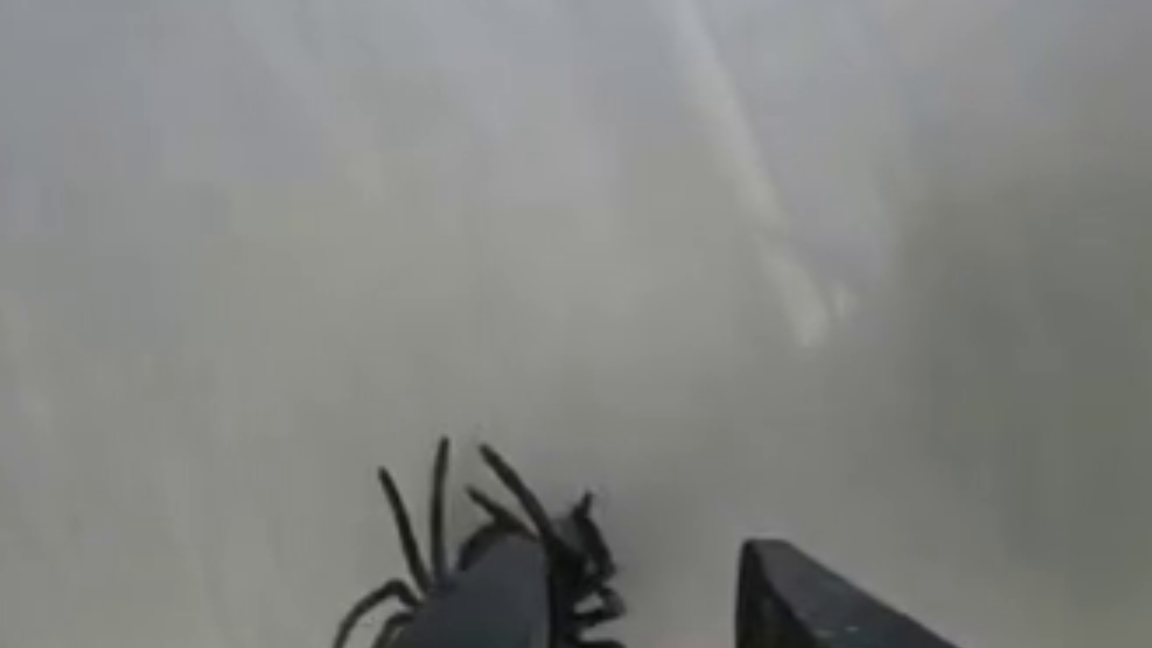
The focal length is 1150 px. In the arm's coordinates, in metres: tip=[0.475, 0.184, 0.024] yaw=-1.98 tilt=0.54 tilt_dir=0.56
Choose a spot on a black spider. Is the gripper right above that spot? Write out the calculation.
Black spider: pixel (583, 579)
Spot straight below the gripper: (725, 574)
Offset right in the image ≈ -0.017 m
Offset up in the image ≈ -0.002 m
Image right, in the arm's axes = (cos(yaw), sin(yaw)) = (cos(-1.98), sin(-1.98)) = (-0.398, -0.917)
Image up, in the arm's axes = (-sin(yaw), cos(yaw)) = (0.917, -0.398)
Move = offset right · image right + offset up · image up = -0.017 · (-0.398, -0.917) + (-0.002) · (0.917, -0.398) = (0.005, 0.016) m
Target = tip + move = (0.475, 0.184) + (0.005, 0.016) = (0.480, 0.200) m
Length of the move = √(0.005² + 0.016²) = 0.017 m
Lined up (within 0.02 m)? 0.017 < 0.02, so yes
